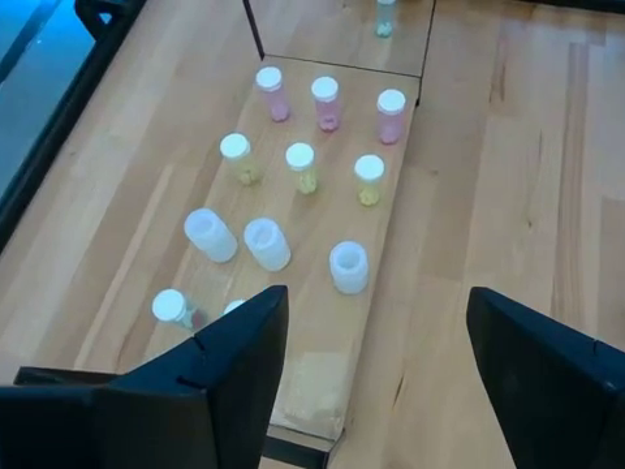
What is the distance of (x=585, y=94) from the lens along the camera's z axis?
51.7 centimetres

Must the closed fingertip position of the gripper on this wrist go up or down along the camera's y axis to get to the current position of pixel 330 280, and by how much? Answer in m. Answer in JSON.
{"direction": "down", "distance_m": 0.025}

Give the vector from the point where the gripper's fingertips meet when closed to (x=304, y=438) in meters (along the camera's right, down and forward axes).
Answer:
(-0.024, 0.155, 0.252)

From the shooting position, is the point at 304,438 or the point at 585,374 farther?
the point at 304,438

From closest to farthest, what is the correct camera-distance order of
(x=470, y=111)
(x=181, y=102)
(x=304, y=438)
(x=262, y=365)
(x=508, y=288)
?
1. (x=262, y=365)
2. (x=304, y=438)
3. (x=508, y=288)
4. (x=470, y=111)
5. (x=181, y=102)

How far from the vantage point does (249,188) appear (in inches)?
18.19

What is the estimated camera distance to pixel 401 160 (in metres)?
0.457

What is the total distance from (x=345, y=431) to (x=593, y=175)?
40.3cm

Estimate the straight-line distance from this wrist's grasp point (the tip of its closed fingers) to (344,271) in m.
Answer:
0.240

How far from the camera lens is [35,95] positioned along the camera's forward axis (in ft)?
5.652

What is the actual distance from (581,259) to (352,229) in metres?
0.253

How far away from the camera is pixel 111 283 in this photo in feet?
1.591

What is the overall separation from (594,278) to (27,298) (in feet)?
2.043

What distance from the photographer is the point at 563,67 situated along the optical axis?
0.538 m

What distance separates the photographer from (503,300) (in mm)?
92

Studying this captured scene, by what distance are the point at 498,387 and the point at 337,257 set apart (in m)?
0.270

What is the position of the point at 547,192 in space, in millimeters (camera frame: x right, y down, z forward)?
(273, -49, 471)

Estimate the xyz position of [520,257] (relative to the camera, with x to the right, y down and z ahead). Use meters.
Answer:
(0.227, 0.025, 0.445)

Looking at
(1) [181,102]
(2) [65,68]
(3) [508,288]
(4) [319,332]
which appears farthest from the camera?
(2) [65,68]

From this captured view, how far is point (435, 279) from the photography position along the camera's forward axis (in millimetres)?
445

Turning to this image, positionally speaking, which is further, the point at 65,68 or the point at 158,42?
the point at 65,68

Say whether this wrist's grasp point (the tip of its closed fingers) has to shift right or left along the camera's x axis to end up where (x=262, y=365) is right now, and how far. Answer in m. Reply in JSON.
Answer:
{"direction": "left", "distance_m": 0.027}

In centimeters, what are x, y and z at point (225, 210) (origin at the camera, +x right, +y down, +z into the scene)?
(-9.1, -2.6, 45.5)

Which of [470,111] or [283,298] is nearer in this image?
[283,298]

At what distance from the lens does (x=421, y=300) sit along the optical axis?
438mm

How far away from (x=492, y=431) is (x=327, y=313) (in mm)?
192

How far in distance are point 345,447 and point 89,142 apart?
0.485m
